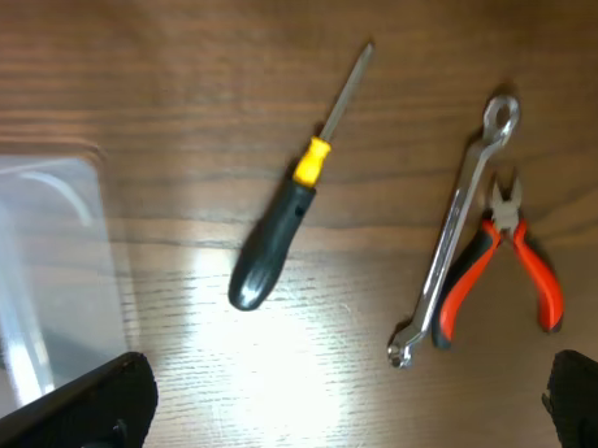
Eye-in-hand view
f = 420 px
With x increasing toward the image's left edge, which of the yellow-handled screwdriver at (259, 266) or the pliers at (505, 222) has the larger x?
the yellow-handled screwdriver
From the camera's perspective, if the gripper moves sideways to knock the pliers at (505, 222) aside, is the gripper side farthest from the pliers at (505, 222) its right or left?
left
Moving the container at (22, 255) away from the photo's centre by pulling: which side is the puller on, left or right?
left
